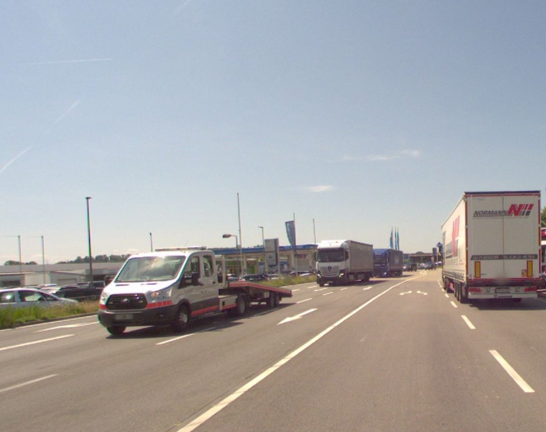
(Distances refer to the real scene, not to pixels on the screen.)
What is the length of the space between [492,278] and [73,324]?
1398 cm

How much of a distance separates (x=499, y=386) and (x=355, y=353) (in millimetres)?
3313

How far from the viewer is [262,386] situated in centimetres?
646

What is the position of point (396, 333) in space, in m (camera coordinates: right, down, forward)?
(2.78, 2.60, 10.76)

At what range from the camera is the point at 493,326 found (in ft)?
36.0

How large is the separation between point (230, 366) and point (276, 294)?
14136 millimetres

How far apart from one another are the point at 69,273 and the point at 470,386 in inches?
3328

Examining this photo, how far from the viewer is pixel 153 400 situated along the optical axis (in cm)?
620

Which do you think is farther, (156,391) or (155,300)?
(155,300)

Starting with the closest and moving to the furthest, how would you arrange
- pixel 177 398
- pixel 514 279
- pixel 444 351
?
pixel 177 398 < pixel 444 351 < pixel 514 279

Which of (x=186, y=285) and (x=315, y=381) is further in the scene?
(x=186, y=285)

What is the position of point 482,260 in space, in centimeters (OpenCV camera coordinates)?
(677, 139, 1503)

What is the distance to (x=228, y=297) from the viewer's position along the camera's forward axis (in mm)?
16738

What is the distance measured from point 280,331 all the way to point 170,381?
5237 mm

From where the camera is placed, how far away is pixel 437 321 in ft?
41.8

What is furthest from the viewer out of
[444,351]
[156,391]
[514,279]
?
[514,279]

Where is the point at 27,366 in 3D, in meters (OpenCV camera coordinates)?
(-4.08, 2.63, 9.81)

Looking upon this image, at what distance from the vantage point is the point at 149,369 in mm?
8502

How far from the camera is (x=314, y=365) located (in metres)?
7.60

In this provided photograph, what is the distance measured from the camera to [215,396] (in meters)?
6.09

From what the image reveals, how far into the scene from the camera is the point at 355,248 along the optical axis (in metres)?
46.0

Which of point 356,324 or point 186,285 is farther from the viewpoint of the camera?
point 186,285

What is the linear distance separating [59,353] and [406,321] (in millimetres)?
7976
